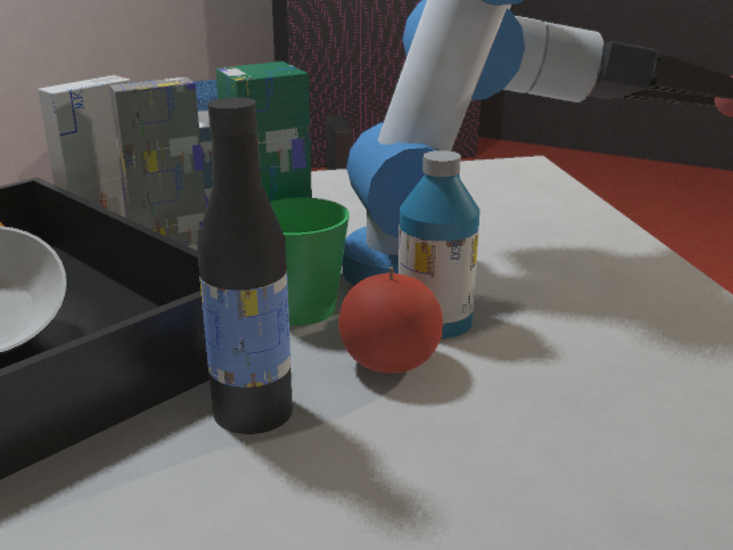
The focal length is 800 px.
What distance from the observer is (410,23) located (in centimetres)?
79.2

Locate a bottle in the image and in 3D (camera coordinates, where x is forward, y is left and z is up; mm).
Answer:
(243, 280), at (519, 80, -4)

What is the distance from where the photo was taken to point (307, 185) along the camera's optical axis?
753 mm

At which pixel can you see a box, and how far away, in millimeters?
(161, 156), 831 millimeters

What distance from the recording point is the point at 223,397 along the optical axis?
1.845 ft

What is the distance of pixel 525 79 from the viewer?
76.8 centimetres

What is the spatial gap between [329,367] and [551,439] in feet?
0.597

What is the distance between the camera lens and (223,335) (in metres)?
0.538

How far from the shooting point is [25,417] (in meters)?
0.519

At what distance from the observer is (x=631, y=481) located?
53.2 cm

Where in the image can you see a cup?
[312, 255]

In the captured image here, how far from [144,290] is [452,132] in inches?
12.75

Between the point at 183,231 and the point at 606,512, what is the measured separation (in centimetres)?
54.2

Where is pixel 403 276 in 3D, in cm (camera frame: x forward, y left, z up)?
(63.5, -2.8, -0.2)

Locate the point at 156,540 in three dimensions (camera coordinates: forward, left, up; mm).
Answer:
(472, 126, -159)

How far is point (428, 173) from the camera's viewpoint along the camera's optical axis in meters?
0.660
